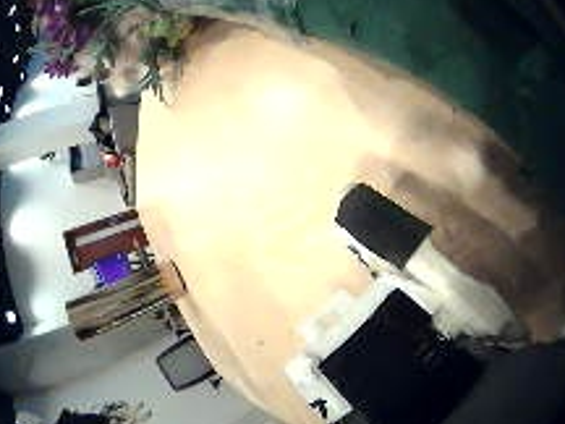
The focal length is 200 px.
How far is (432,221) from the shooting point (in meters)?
0.077

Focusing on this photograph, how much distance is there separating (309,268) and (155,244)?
59.5 centimetres

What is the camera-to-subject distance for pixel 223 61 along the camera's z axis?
13.0cm

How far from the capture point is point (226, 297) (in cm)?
25.7

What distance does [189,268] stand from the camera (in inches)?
13.54

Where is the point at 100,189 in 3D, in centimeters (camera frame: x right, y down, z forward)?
(-382.6, -44.5, 312.5)

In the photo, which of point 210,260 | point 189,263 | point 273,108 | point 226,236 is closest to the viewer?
point 273,108

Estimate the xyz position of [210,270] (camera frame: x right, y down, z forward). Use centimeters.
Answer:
(-10.1, 8.5, 26.6)

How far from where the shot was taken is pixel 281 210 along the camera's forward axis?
13.8 centimetres

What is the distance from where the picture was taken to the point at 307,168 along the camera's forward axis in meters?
0.114

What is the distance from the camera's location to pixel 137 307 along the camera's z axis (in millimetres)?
340

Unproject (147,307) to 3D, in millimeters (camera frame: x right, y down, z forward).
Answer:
(-296, 220, 357)

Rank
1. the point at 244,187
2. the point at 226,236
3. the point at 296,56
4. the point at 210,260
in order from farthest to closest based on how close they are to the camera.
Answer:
the point at 210,260 > the point at 226,236 > the point at 244,187 > the point at 296,56

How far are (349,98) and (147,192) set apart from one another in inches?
20.31

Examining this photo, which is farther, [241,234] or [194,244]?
[194,244]

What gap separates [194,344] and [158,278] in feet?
5.813

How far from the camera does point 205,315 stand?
37.8 cm

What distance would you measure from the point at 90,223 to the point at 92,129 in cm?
198.9

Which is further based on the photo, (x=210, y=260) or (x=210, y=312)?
(x=210, y=312)

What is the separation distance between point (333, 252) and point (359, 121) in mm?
74

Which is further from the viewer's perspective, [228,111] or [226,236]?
[226,236]

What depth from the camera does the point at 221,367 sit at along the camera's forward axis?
496 millimetres

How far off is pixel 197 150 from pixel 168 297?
37.0 cm
